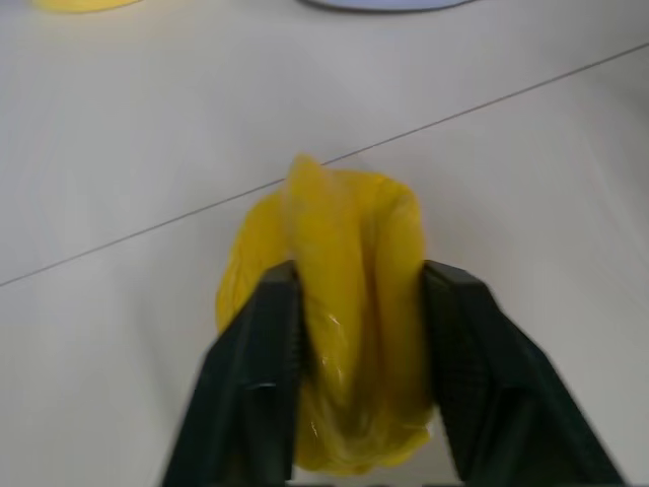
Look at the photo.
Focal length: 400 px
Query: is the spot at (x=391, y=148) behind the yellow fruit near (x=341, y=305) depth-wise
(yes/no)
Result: Yes.
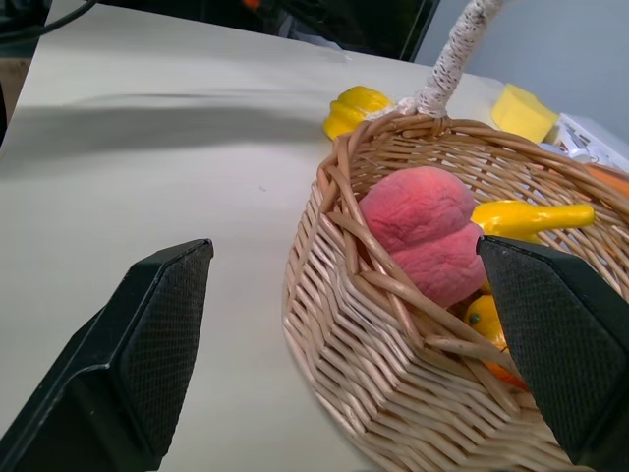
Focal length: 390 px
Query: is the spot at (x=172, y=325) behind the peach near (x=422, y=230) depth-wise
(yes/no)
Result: No.
